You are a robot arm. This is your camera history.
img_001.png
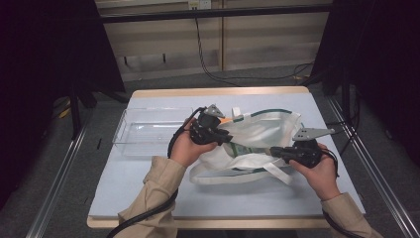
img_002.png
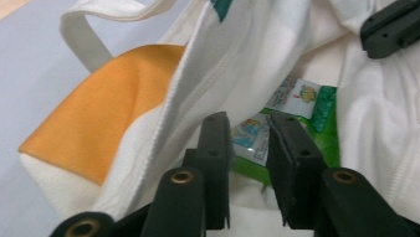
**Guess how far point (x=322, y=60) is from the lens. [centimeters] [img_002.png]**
25.4

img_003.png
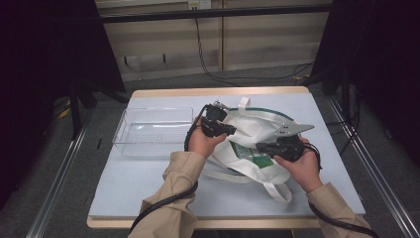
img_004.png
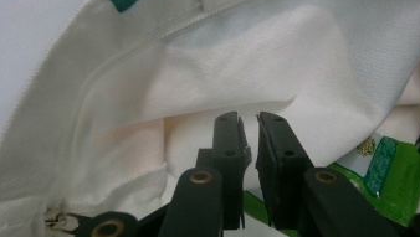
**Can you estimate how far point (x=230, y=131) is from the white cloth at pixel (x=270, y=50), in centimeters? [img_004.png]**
6.2

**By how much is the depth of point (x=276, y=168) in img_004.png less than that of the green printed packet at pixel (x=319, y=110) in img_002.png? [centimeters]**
14.7

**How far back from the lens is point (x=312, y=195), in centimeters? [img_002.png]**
7.4

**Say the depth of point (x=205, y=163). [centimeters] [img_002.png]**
7.4

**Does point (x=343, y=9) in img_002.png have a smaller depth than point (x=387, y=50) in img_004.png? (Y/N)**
N

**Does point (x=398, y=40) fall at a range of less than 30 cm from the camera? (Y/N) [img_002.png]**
Y

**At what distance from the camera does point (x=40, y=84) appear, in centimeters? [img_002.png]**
26.7

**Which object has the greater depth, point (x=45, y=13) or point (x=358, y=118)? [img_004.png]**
point (x=45, y=13)

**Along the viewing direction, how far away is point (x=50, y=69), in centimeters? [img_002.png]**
27.6

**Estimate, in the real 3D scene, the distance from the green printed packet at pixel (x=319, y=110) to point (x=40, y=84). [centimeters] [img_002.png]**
26.1

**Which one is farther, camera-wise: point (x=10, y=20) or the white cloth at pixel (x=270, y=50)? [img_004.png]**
point (x=10, y=20)

